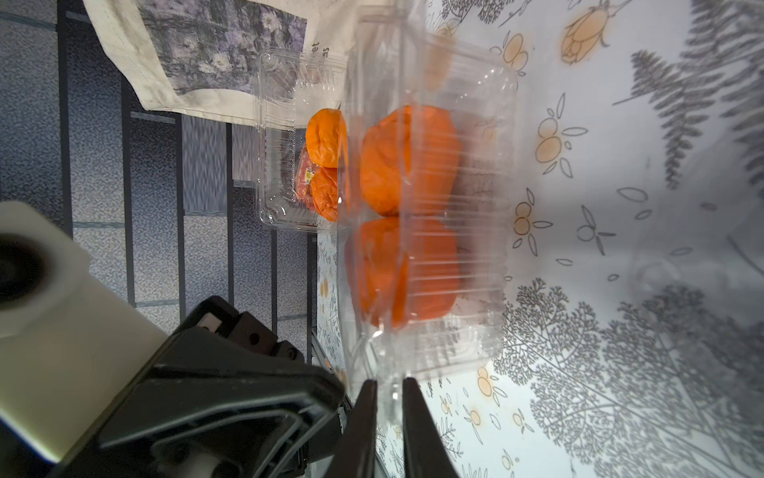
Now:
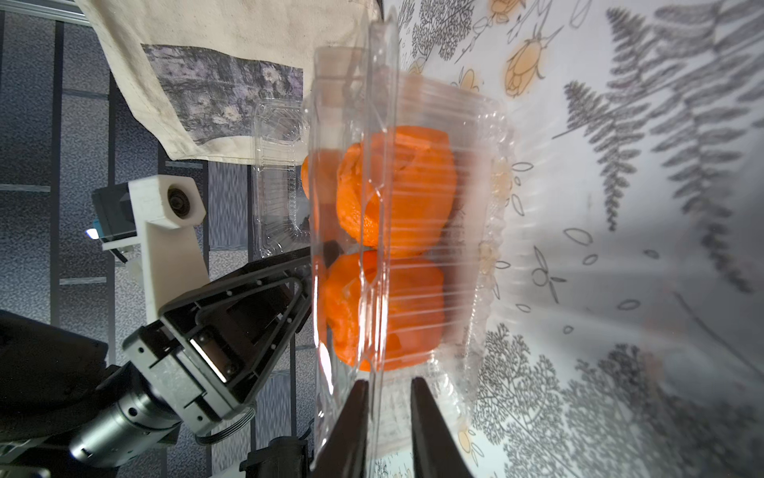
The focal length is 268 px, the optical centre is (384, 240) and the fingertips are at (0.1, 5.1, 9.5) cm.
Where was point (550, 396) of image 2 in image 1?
[587, 336]
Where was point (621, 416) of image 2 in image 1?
[661, 345]
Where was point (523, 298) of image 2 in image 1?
[564, 253]
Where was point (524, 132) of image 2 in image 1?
[579, 99]
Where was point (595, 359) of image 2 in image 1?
[640, 300]
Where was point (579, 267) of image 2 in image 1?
[631, 222]
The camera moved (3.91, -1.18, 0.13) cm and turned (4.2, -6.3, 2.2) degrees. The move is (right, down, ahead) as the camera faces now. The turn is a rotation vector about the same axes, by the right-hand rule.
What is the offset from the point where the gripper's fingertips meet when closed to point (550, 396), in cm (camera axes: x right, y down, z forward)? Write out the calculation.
Match in image 1: (587, 336)
Lens distortion: small
Without the rotation = (587, 336) rotated by (-4.2, 6.3, -2.2) degrees = (650, 360)
Parallax in x = 650 - 550 = 100 px
Pixels from centre = 650 - 384 = 266 px
Depth = (focal length * move right - pixels from centre * move ahead) / parallax = (268 * 3.91 - 266 * 0.13) / 100 = (1047.88 - 34.58) / 100 = 1013.3 / 100 = 10.1 cm
Right of the camera: about 6.2 cm
Down from the camera: about 5.4 cm
From the fingertips = (right, down, depth) - fingertips = (6.2, 5.4, 10.1) - (0.1, 5.1, 9.5) = (6.1, 0.3, 0.6) cm
Would the fingertips close on that exact spot? no
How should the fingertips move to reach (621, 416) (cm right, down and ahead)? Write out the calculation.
Match in image 1: (661, 345)
Lens distortion: small
Without the rotation = (661, 345) rotated by (-4.2, 6.3, -2.2) degrees = (747, 372)
Parallax in x = 747 - 621 = 126 px
Pixels from centre = 747 - 384 = 363 px
Depth = (focal length * move right - pixels from centre * move ahead) / parallax = (268 * 3.91 - 363 * 0.13) / 126 = (1047.88 - 47.19) / 126 = 1000.69 / 126 = 7.9 cm
Right of the camera: about 7.0 cm
Down from the camera: about 4.9 cm
From the fingertips = (right, down, depth) - fingertips = (7.0, 4.9, 7.9) - (0.1, 5.1, 9.5) = (6.9, -0.2, -1.6) cm
Would the fingertips close on that exact spot? no
